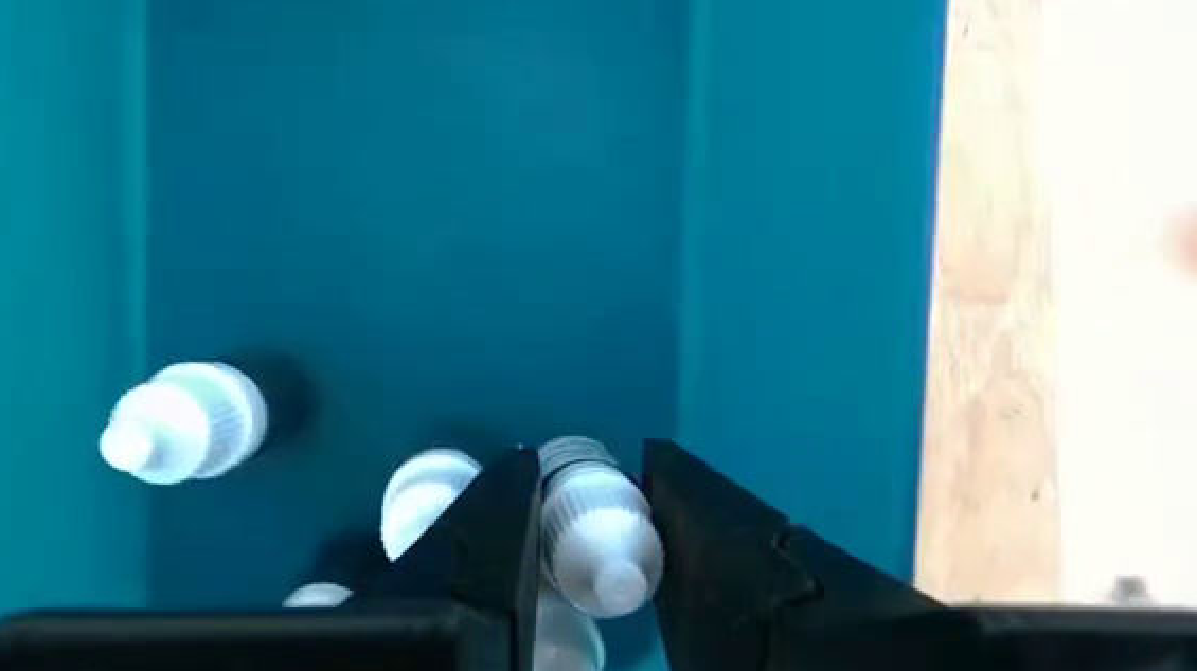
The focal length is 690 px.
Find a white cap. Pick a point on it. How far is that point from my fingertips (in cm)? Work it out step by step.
Where the fingertips would meet: at (587, 465), depth ≈ 10.9 cm
White cap: at (183, 432), depth ≈ 10.6 cm
Forward = object depth − fingertip depth = 10.6 − 10.9 = -0.3 cm
Right of the fingertips ≈ -6.3 cm
Down from the fingertips ≈ -0.5 cm
Total distance = √(forward² + right² + down²) = √((-0.3)² + (-6.3)² + (-0.5)²) = 6.3 cm
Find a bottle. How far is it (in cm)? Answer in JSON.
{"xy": [600, 538], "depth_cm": 8.5}
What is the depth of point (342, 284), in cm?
13.3
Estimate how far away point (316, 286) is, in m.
0.133
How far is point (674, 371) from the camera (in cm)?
13.6
